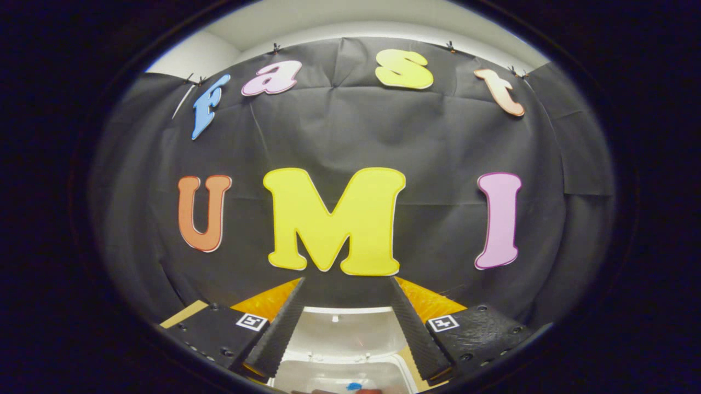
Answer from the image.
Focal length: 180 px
Prompt: How far is the surface at (417, 141) from where the picture was taken in meters? Return JSON.
Response: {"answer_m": 0.404}

Prompt: Please tell me the depth of the surface at (420, 235) as seen from the camera. Answer in meters. Return JSON.
Response: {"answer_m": 0.397}

Prompt: Give me the range from the camera to the surface at (393, 168). Answer in meters. Return JSON.
Response: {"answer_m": 0.404}

Prompt: From the camera, how far is the surface at (280, 195) in meters? Return JSON.
Response: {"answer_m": 0.416}

